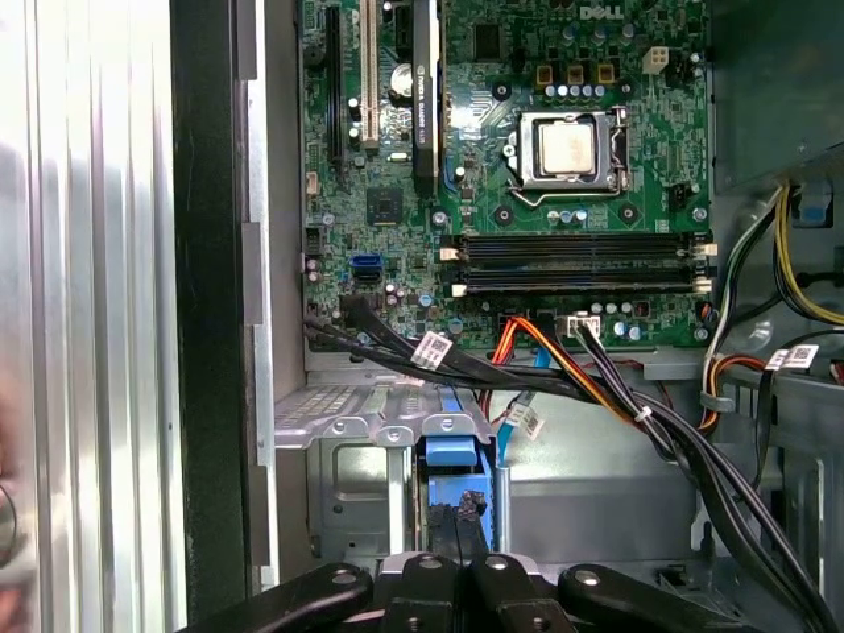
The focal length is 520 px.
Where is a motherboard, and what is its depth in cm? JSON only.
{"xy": [505, 158], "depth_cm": 31.4}
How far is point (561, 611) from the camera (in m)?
0.092
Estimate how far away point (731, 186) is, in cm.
30.8
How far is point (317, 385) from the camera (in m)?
0.320
